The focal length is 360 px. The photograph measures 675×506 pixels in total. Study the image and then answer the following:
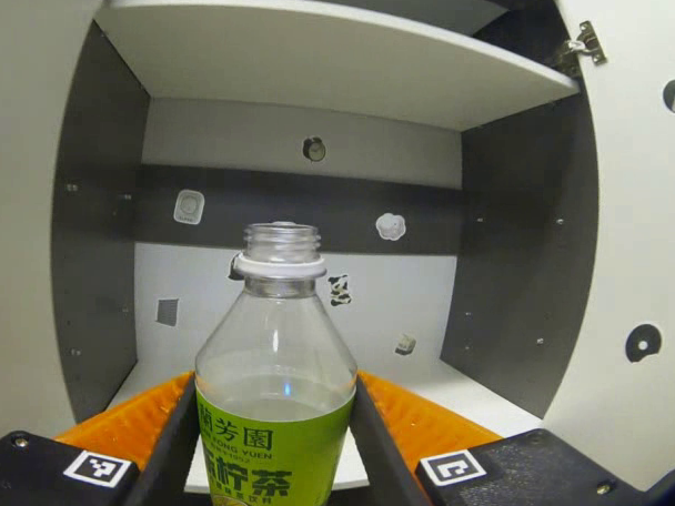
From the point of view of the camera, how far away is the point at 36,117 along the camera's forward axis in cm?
11.9

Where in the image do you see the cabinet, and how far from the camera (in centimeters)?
(333, 54), 28.3 centimeters

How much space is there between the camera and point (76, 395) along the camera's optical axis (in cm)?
21.4

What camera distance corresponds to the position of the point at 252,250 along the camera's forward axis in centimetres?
12.2

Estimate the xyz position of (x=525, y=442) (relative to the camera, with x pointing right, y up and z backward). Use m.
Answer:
(0.057, -0.062, -0.077)

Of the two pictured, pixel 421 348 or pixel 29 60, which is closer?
pixel 29 60

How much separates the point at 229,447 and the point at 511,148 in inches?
18.67

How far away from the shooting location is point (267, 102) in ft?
1.380

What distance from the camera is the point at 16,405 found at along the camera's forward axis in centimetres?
11.0

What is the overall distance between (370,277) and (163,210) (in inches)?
11.75

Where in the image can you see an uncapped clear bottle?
(276,404)

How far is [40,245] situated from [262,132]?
34.1 centimetres

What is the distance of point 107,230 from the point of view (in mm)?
292

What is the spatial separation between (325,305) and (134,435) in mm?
407

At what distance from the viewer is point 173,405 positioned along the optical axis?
0.355 ft

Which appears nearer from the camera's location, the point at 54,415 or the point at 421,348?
the point at 54,415

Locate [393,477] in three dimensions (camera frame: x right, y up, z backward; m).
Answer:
(0.019, -0.070, -0.078)

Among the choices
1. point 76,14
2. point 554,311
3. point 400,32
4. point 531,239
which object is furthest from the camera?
point 531,239

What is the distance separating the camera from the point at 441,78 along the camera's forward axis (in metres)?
0.324
